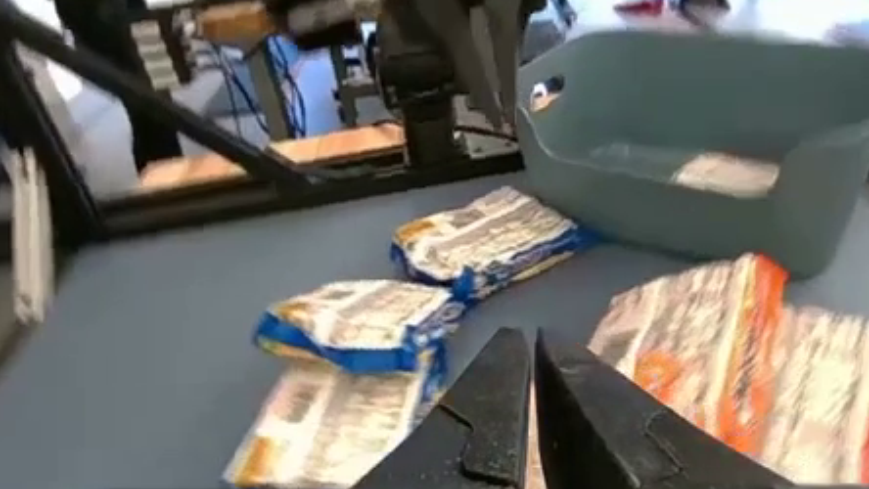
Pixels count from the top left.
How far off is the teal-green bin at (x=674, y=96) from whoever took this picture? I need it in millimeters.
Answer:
~591 mm
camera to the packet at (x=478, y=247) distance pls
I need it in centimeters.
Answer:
~48.0 cm
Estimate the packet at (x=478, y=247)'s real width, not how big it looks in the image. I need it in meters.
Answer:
~0.131 m
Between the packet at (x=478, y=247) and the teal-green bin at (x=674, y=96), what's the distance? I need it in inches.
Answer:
~10.0 in
